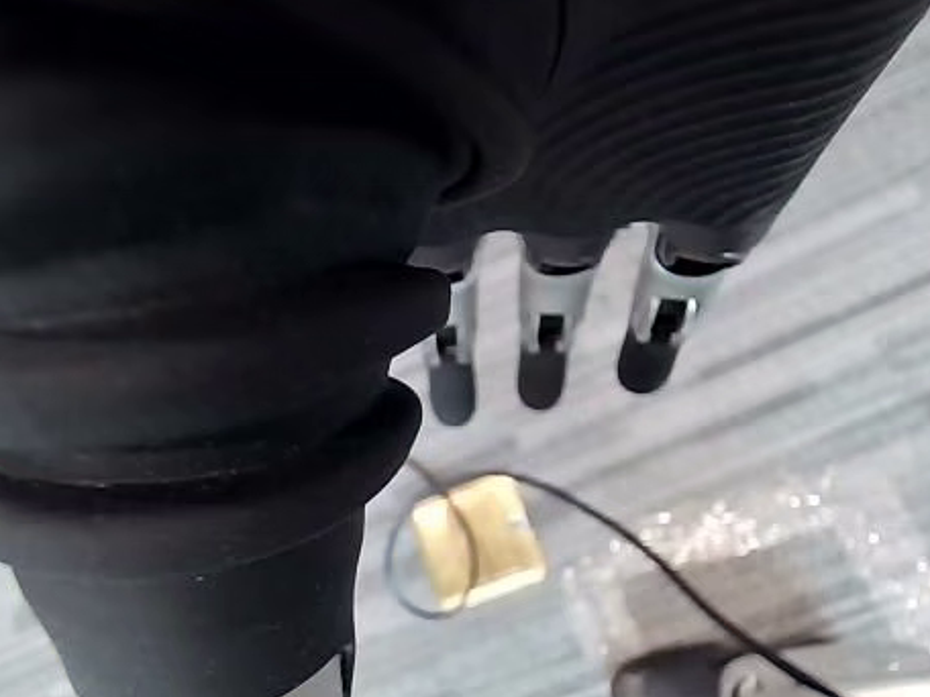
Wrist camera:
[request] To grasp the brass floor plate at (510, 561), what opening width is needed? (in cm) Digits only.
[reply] 11
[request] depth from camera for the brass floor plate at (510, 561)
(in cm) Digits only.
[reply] 59
